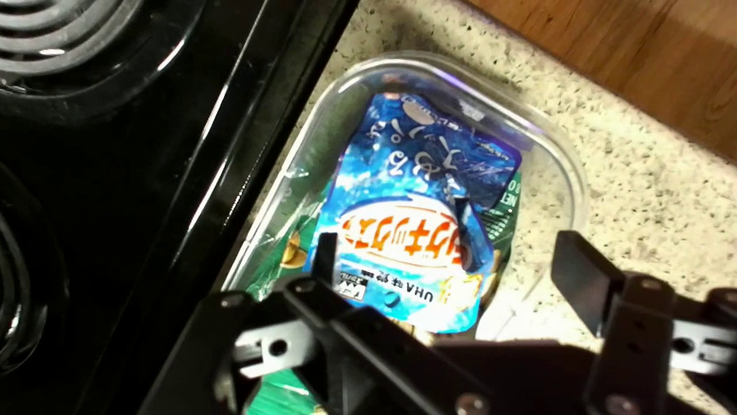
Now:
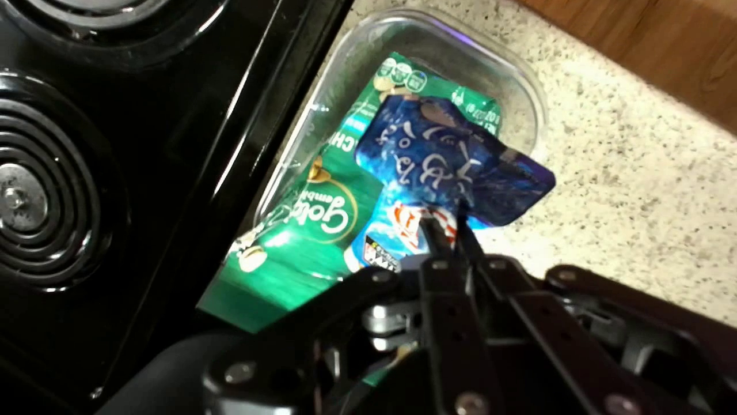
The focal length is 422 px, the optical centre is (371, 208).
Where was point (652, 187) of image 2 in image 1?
[698, 263]
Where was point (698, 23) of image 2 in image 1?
[699, 51]
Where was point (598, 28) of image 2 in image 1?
[597, 55]
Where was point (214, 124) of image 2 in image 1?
[168, 189]
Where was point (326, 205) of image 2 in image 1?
hidden
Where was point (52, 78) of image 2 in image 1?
out of view
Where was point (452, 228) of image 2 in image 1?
moved
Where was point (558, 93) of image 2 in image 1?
[582, 151]
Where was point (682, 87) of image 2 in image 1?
[685, 116]
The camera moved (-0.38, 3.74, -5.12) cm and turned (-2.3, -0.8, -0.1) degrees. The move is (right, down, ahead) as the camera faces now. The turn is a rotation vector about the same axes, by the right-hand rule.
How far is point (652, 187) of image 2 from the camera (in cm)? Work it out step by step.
In image 1: (698, 263)
Lens distortion: small
Corrected for the turn = (698, 263) rotated by (2.3, 0.8, 0.1) degrees = (706, 247)
Parallax in y = 247 - 187 = 60 px
Pixels from centre = 247 - 208 = 39 px
Depth = (focal length × move down - pixels from centre × move ahead) / parallax = (422 × 3.74 - 39 × (-5.12)) / 60 = (1578.28 - (-199.68)) / 60 = 1777.96 / 60 = 29.6 cm
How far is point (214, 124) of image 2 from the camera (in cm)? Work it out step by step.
In image 1: (168, 189)
Lens distortion: small
Corrected for the turn = (168, 189) rotated by (2.3, 0.8, 0.1) degrees = (175, 172)
Parallax in y = 172 - 124 = 48 px
Pixels from centre = 172 - 208 = -36 px
Depth = (focal length × move down - pixels from centre × move ahead) / parallax = (422 × 3.74 - (-36) × (-5.12)) / 48 = (1578.28 - 184.32) / 48 = 1393.96 / 48 = 29.0 cm
